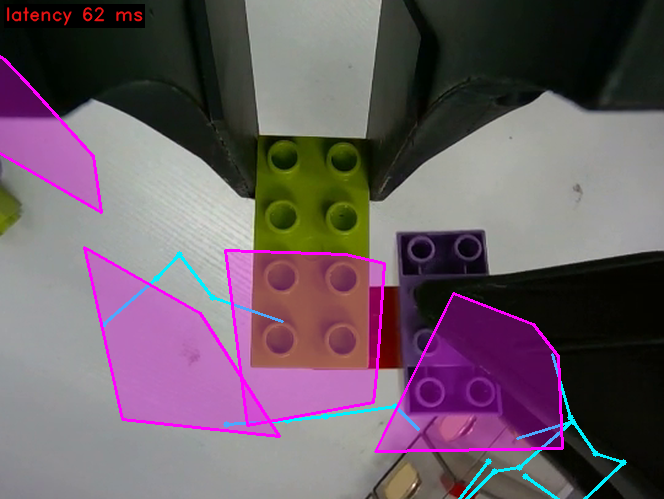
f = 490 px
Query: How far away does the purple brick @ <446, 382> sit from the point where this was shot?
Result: From the lens, the purple brick @ <446, 382> is about 0.160 metres away.
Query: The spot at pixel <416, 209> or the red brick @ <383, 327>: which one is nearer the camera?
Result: Weighing the spot at pixel <416, 209> against the red brick @ <383, 327> for camera distance, the nearer is the red brick @ <383, 327>.
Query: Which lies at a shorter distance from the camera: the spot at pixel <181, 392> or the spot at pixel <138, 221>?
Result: Looking at the spot at pixel <181, 392> and the spot at pixel <138, 221>, what sits nearer the lens is the spot at pixel <138, 221>.
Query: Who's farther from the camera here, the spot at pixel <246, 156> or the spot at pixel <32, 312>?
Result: Comparing the spot at pixel <32, 312> and the spot at pixel <246, 156>, the more distant object is the spot at pixel <32, 312>.
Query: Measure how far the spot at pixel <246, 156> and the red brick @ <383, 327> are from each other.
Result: The spot at pixel <246, 156> and the red brick @ <383, 327> are 0.085 metres apart.
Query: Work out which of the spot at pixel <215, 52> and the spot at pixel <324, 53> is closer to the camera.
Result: Of the spot at pixel <324, 53> and the spot at pixel <215, 52>, the one nearer the lens is the spot at pixel <215, 52>.
